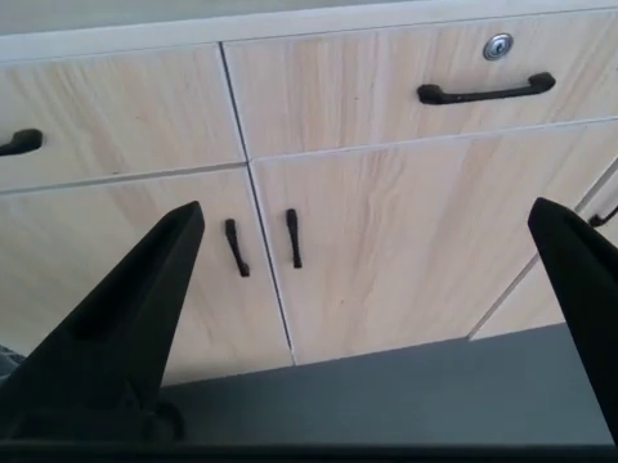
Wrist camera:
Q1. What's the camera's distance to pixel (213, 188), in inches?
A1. About 18.8 in.

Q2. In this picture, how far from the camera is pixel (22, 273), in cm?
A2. Estimated at 58.6 cm.

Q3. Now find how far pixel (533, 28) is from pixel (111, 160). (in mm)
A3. Best guess: 406 mm.

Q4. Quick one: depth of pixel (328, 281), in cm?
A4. Pixel (328, 281) sits about 77.5 cm away.

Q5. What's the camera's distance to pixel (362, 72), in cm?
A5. 37.0 cm or so.

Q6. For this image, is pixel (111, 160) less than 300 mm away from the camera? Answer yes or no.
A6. no

